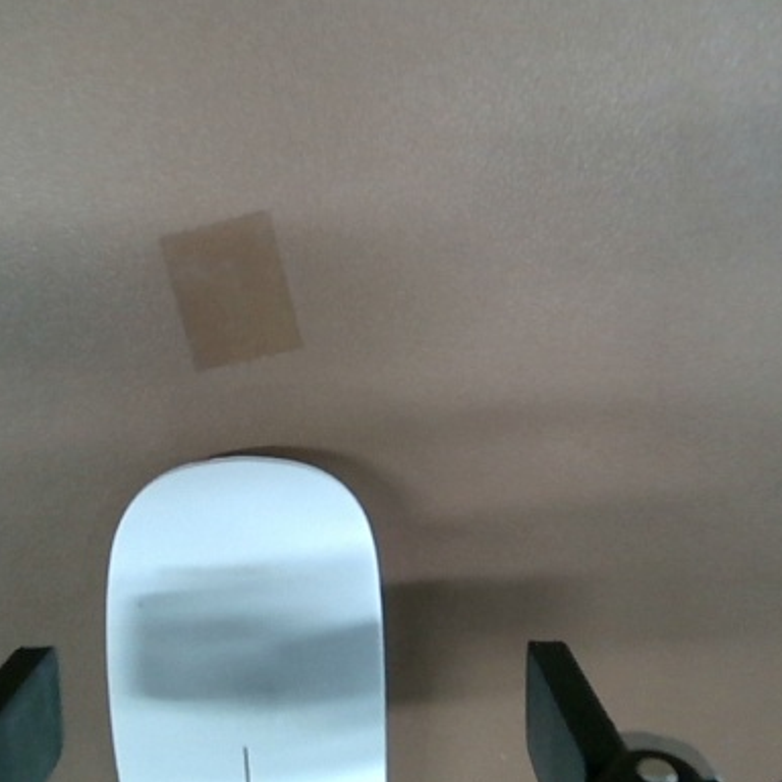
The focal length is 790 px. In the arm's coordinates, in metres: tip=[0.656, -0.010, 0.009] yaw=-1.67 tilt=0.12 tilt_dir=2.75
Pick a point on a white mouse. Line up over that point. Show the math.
White mouse: at (249, 638)
Where the gripper would land: (296, 659)
Error right in the picture ≈ -0.011 m
Error up in the picture ≈ 0.005 m
Picture right, in the arm's axes = (cos(yaw), sin(yaw)) = (cos(-1.67), sin(-1.67)) = (-0.099, -0.995)
Picture up, in the arm's axes = (-sin(yaw), cos(yaw)) = (0.995, -0.099)
Move = error right · picture right + error up · picture up = -0.011 · (-0.099, -0.995) + 0.005 · (0.995, -0.099) = (0.006, 0.010) m
Target = tip + move = (0.656, -0.010) + (0.006, 0.010) = (0.662, 0.000) m
Length of the move = √(0.006² + 0.010²) = 0.012 m
Lined up before moving (within 0.02 m)? 0.012 < 0.02, so yes
